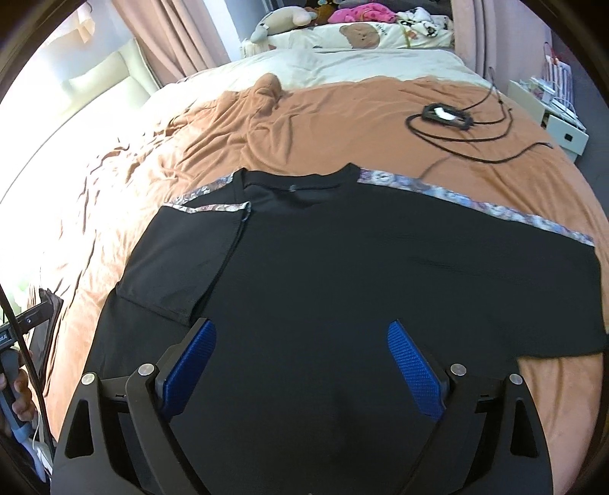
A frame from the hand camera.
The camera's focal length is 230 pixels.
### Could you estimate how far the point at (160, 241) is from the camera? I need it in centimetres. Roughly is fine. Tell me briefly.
Depth: 35cm.

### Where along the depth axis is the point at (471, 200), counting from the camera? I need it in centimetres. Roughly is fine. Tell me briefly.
Looks like 26cm.

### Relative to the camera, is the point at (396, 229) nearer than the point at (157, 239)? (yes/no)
yes

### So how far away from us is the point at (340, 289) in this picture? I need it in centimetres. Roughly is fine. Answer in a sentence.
That's 24cm.

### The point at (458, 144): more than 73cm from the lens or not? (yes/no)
no

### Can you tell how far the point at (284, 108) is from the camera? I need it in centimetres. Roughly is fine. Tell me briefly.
Close to 48cm.

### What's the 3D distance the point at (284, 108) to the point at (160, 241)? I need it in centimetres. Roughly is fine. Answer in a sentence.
It comes to 39cm.

